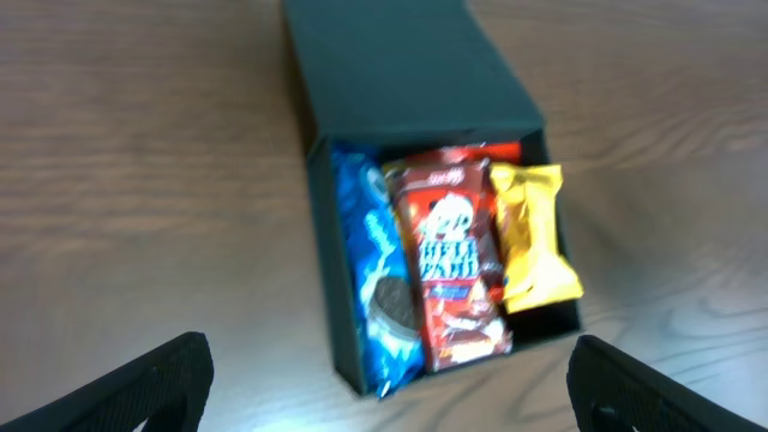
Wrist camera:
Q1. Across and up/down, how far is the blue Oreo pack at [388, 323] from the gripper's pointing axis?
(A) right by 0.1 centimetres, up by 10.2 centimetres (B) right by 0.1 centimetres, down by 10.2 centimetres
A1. (B)

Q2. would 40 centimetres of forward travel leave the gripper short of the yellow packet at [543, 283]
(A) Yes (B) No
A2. (B)

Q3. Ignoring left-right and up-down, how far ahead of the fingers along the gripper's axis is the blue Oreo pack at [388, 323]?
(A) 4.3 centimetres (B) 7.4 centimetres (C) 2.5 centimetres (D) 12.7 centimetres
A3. (D)

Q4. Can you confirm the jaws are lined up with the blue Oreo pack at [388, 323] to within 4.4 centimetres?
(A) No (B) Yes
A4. (A)

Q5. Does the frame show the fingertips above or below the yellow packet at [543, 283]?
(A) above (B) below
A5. (B)

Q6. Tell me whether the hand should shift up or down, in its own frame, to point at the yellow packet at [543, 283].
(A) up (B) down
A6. (B)

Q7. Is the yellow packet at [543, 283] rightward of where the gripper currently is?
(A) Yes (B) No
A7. (A)

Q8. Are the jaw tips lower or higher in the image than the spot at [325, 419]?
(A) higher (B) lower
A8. (A)

